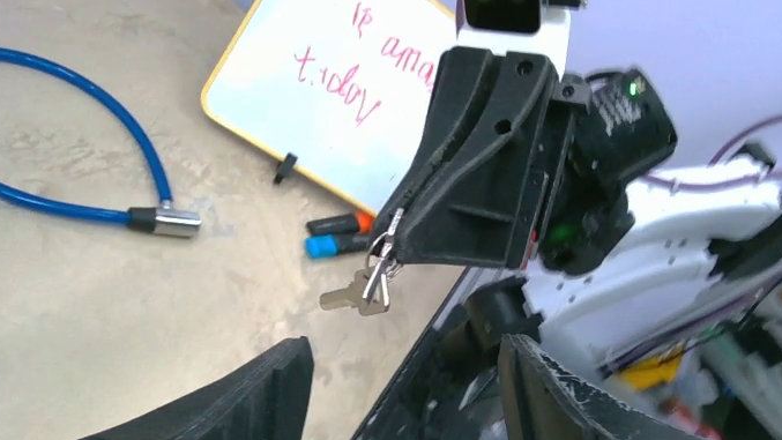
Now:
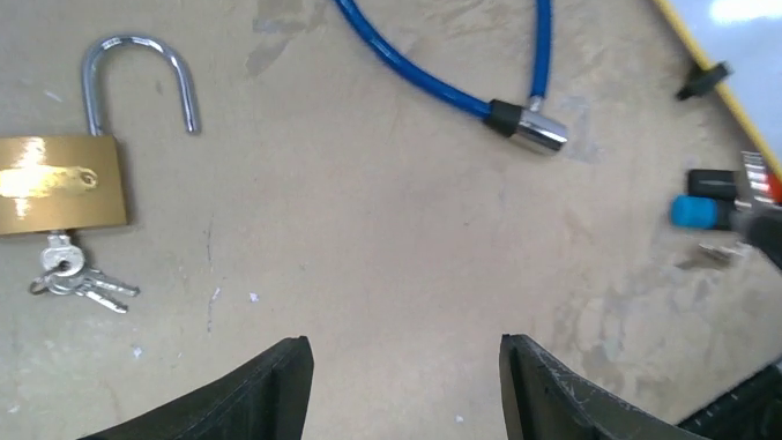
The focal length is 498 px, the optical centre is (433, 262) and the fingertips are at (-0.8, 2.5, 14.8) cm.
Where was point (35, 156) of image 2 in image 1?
out of view
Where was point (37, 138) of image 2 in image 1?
out of view
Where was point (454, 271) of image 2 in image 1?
[148, 337]
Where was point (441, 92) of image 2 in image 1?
[81, 213]
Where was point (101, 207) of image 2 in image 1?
out of view
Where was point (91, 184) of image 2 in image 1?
out of view
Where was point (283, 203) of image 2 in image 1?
out of view
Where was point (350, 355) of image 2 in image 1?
[69, 434]
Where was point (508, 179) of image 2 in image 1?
[167, 261]
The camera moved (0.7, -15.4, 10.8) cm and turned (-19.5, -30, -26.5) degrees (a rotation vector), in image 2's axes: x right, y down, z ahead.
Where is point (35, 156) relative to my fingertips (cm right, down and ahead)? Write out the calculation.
Same point in image 1: out of view, so can't triangulate
Depth ≈ 25.8 cm
Right of the camera ≈ -20.9 cm
Down from the camera ≈ -5.6 cm
Offset = (right, down, depth) - fingertips = (-20.9, -5.6, 25.8) - (-0.8, 2.5, 14.8) = (-20.1, -8.1, 11.0) cm
Between the fingers? no
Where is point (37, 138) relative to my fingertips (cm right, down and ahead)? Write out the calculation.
Same point in image 1: out of view, so can't triangulate
Depth ≈ 25.9 cm
Right of the camera ≈ -20.9 cm
Down from the camera ≈ -6.6 cm
Offset = (right, down, depth) - fingertips = (-20.9, -6.6, 25.9) - (-0.8, 2.5, 14.8) = (-20.1, -9.1, 11.1) cm
Between the fingers? no
